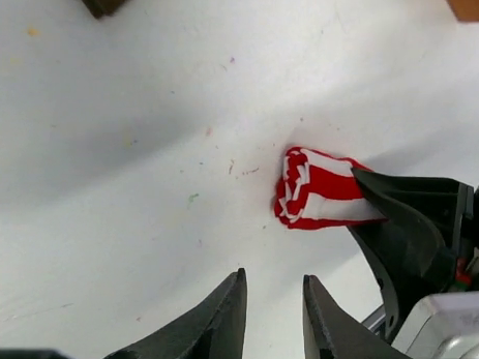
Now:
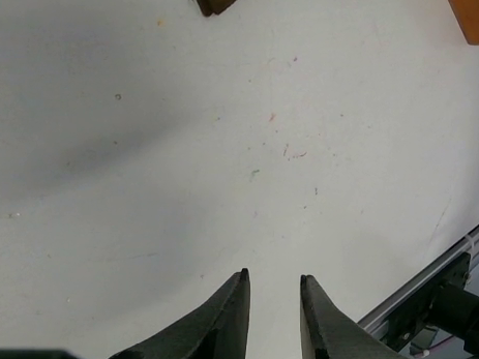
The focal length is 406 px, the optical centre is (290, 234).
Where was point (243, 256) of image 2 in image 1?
[190, 290]
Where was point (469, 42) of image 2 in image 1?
[458, 19]
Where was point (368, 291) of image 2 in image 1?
[353, 304]
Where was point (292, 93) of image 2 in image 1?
[232, 101]
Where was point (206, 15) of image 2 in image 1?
[96, 16]
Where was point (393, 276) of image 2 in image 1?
hidden
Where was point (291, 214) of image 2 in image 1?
[246, 237]
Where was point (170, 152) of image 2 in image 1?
[72, 188]
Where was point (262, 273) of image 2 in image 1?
hidden
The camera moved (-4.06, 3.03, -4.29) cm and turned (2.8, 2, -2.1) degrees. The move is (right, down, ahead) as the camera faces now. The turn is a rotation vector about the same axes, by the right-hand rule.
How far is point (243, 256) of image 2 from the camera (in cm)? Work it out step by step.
Same point in image 1: (190, 290)
Lens distortion: small
Without the rotation = (190, 290) rotated by (-2.8, -2, 2.1) degrees = (172, 307)
Parallax in x = 172 - 243 = -71 px
Pixels from centre = 172 - 290 = -118 px
Depth = (focal length * move right - pixels from centre * move ahead) / parallax = (406 * (-4.06) - (-118) * (-4.29)) / (-71) = (-1648.36 - 506.22) / (-71) = -2154.58 / (-71) = 30.3 cm
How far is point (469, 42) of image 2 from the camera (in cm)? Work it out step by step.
Same point in image 1: (458, 19)
Lens distortion: small
Without the rotation = (458, 19) rotated by (-2.8, -2, 2.1) degrees = (445, 52)
Parallax in x = 445 - 469 = -24 px
Pixels from centre = 445 - 290 = 155 px
Depth = (focal length * move right - pixels from centre * move ahead) / parallax = (406 * (-4.06) - 155 * (-4.29)) / (-24) = (-1648.36 - (-664.95)) / (-24) = -983.41 / (-24) = 41.0 cm
